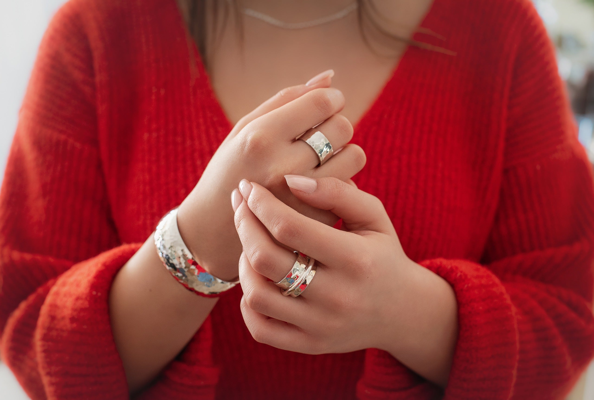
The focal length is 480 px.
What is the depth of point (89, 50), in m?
0.366
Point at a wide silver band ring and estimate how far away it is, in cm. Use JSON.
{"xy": [301, 280], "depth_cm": 23.2}
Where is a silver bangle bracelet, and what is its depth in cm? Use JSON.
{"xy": [185, 260], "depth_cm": 26.8}
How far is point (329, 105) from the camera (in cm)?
24.9
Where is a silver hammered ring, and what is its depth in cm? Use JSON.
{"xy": [294, 272], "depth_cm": 22.9}
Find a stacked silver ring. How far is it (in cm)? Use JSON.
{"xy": [298, 276], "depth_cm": 23.0}
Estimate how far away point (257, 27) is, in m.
0.386
